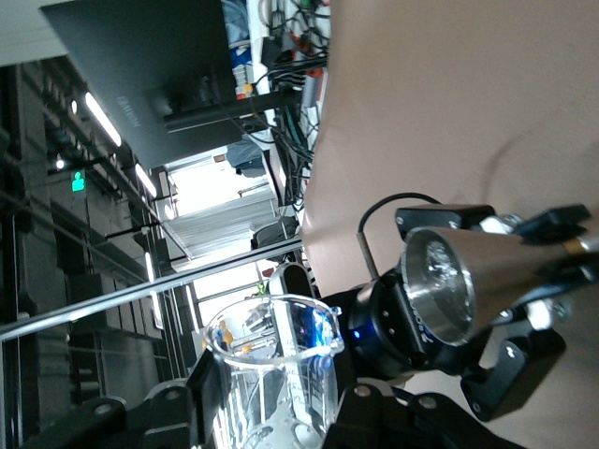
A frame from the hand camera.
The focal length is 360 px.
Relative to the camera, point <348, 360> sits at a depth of 0.140 m.
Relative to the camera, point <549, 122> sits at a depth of 0.238 m.
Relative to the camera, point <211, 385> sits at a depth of 0.133 m.
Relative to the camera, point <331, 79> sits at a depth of 0.610 m.
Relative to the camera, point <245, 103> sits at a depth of 0.882 m.
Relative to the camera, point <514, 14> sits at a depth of 0.241 m.
